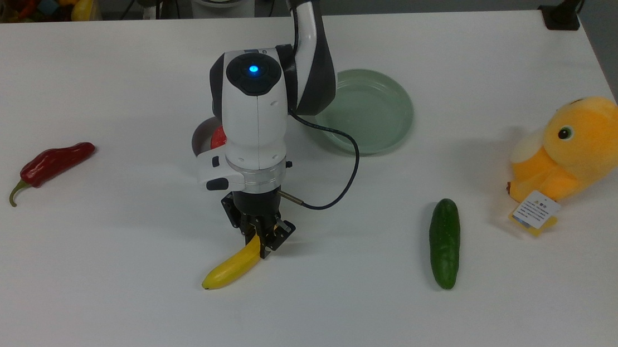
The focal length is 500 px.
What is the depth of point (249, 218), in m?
0.799
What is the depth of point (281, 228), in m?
0.772
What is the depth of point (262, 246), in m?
0.824
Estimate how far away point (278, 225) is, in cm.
77.3
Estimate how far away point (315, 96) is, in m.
0.698
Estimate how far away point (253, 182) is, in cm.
69.0
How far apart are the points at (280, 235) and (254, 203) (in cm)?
7.6
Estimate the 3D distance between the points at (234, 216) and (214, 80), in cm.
24.4
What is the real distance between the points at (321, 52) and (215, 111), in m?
0.169
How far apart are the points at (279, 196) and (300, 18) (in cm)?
25.5
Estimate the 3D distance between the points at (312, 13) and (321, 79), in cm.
9.3
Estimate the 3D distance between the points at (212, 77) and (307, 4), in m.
0.165
